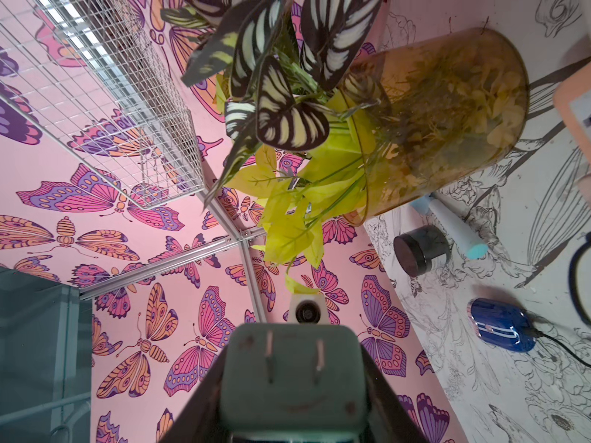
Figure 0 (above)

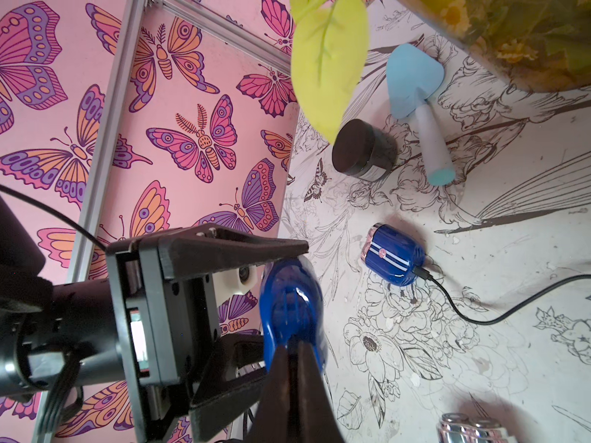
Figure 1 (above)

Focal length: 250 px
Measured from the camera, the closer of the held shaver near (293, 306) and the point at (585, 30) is the held shaver near (293, 306).
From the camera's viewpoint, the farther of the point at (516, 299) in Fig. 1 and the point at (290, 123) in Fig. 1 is the point at (290, 123) in Fig. 1.
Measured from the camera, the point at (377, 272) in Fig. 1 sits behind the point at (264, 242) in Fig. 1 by 139 millimeters.
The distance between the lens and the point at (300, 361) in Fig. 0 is 70 millimeters.
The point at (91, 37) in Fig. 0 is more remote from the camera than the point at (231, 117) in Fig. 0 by 65 millimeters.
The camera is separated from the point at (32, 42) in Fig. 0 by 298 millimeters.
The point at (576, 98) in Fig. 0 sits 169 millimeters from the camera.
